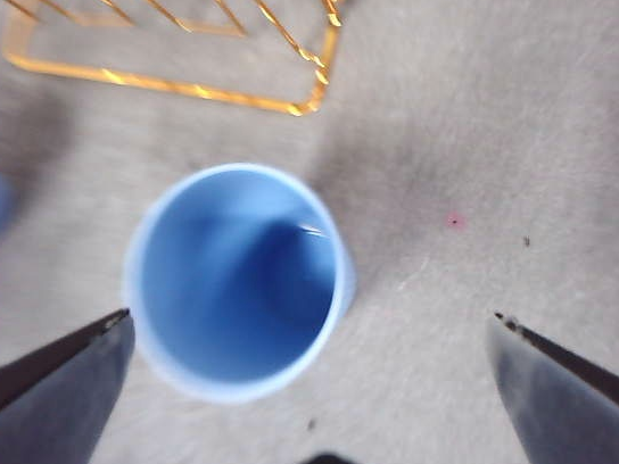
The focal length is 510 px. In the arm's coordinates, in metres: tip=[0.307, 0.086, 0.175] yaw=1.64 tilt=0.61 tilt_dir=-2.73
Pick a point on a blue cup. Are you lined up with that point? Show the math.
Blue cup: pixel (239, 274)
Where the gripper would land, going straight down: (387, 338)
Offset right in the image ≈ -0.074 m
Offset up in the image ≈ 0.032 m
Image right, in the arm's axes = (cos(yaw), sin(yaw)) = (cos(1.64), sin(1.64)) = (-0.069, 0.998)
Image up, in the arm's axes = (-sin(yaw), cos(yaw)) = (-0.998, -0.069)
Move = offset right × image right + offset up × image up = -0.074 × (-0.069, 0.998) + 0.032 × (-0.998, -0.069) = (-0.027, -0.076) m
Goal = tip + move = (0.307, 0.086) + (-0.027, -0.076) = (0.280, 0.010) m
Length of the move = √((-0.027)² + (-0.076)²) = 0.081 m
Lined up (within 0.02 m)? 0.081 ≥ 0.02, so no
